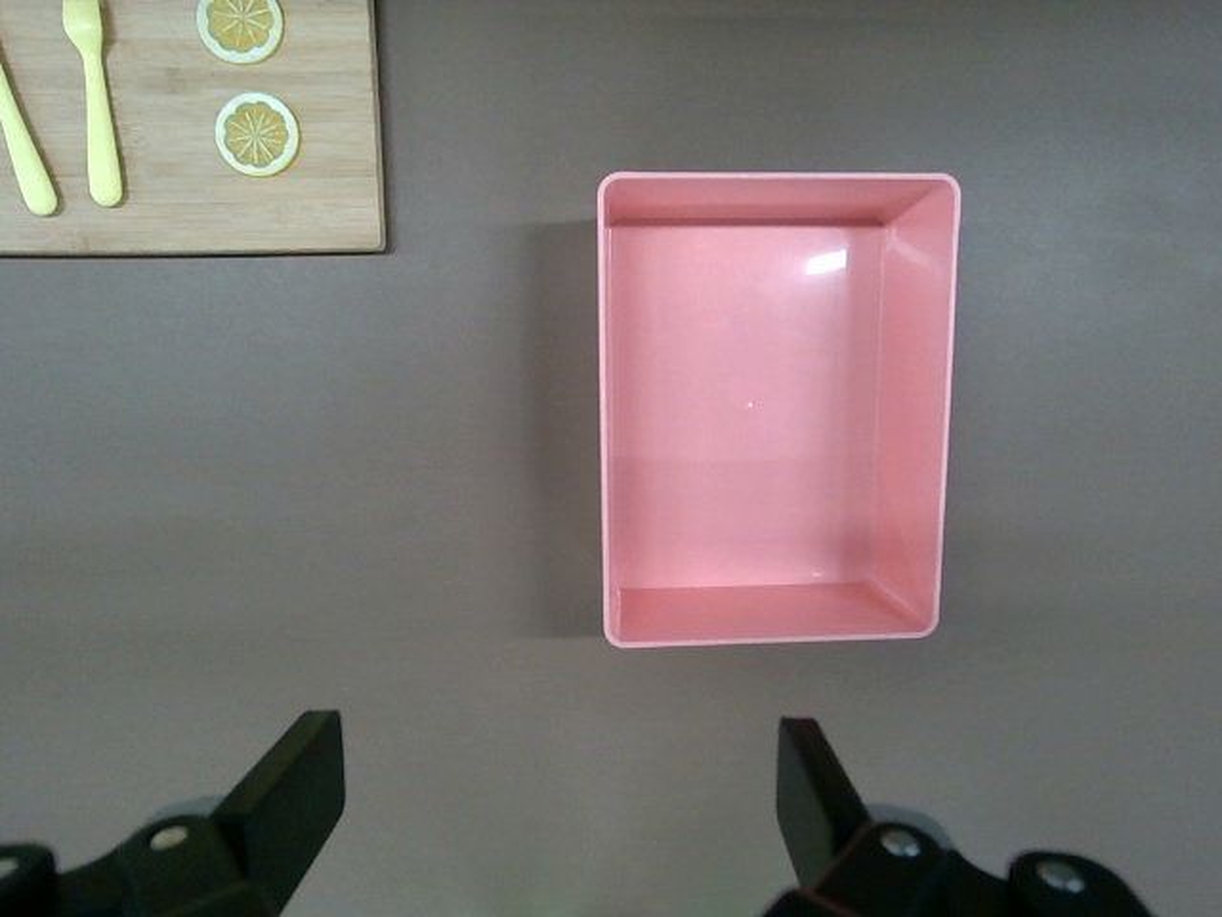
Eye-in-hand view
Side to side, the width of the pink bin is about 0.254 m.
